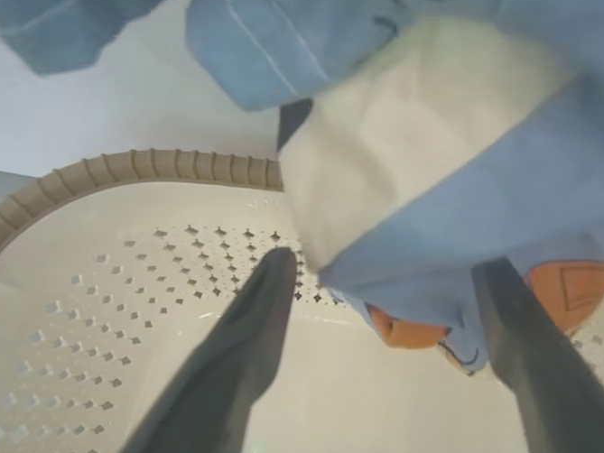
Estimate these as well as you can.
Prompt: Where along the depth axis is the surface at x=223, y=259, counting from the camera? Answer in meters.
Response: 0.256 meters

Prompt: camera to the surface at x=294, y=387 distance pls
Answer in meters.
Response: 0.292 meters

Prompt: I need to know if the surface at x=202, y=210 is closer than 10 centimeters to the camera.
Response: no

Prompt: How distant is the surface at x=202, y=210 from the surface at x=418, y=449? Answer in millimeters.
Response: 201 millimeters

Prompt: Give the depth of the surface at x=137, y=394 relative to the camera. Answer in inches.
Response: 10.9 inches

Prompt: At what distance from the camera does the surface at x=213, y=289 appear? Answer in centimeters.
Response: 28.6 centimeters

